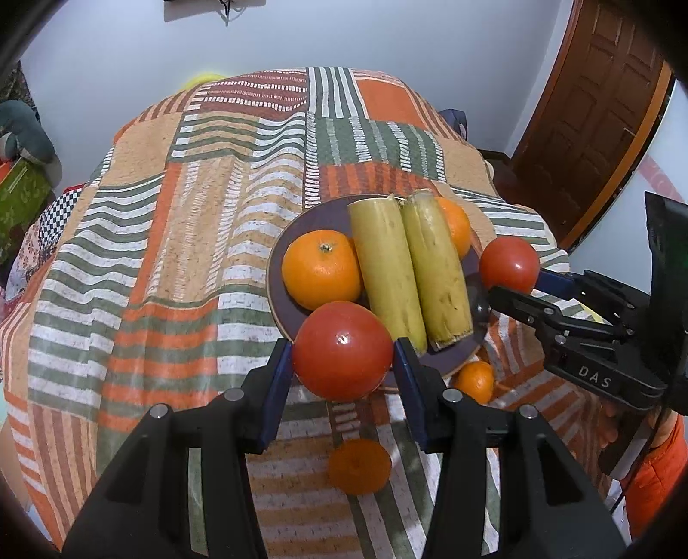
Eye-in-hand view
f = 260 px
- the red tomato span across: 45 mm
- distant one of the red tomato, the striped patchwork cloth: the striped patchwork cloth
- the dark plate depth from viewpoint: 247 mm
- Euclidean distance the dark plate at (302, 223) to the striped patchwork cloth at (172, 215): 153 mm
